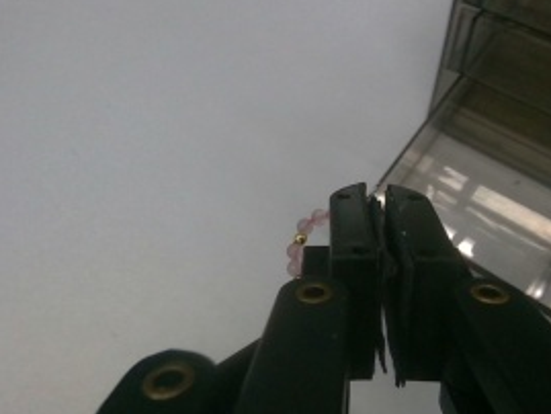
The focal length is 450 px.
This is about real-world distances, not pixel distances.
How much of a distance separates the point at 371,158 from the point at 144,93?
0.134 m

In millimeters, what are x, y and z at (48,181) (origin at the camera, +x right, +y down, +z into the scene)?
(-113, -13, 239)

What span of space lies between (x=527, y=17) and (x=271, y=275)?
13.9cm

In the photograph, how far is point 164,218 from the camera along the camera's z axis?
0.217 metres

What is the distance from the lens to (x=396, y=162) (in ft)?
0.668

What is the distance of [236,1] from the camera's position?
0.944 feet

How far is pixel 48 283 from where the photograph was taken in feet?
0.690

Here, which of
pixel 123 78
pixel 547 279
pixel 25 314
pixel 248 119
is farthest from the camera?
pixel 123 78

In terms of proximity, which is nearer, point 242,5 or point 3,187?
point 3,187

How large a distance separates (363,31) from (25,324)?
0.740ft

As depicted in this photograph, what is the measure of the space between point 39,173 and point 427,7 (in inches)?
9.26

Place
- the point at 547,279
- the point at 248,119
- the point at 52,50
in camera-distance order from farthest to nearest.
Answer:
the point at 52,50
the point at 248,119
the point at 547,279

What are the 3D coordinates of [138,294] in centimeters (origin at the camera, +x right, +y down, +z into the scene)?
(-5.8, 3.7, 20.0)

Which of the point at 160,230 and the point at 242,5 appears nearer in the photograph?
the point at 160,230

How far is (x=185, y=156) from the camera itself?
23.2 centimetres

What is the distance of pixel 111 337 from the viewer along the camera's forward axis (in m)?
0.193

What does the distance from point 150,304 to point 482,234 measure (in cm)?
14.5

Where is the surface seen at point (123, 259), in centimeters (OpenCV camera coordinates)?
(-6.7, 2.3, 21.0)

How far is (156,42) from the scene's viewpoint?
0.279 m

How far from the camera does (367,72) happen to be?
24.0cm

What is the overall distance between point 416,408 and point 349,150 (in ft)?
0.389

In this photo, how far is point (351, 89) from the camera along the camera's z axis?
0.237 m

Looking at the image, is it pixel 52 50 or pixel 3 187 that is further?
pixel 52 50
